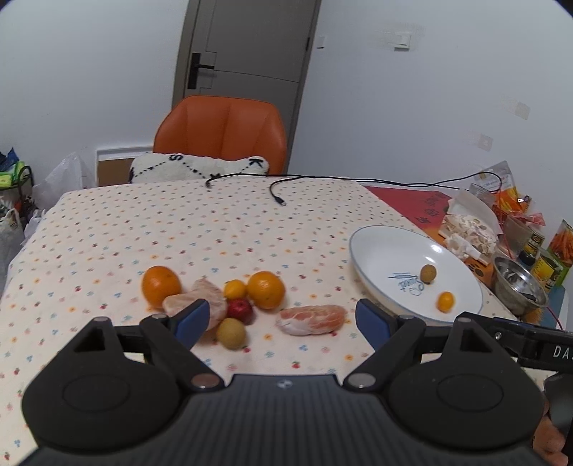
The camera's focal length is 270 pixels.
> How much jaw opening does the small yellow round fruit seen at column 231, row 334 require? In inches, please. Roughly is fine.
1 inch.
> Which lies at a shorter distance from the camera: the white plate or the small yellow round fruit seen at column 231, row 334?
The small yellow round fruit.
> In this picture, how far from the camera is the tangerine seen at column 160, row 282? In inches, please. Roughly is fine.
9 inches.
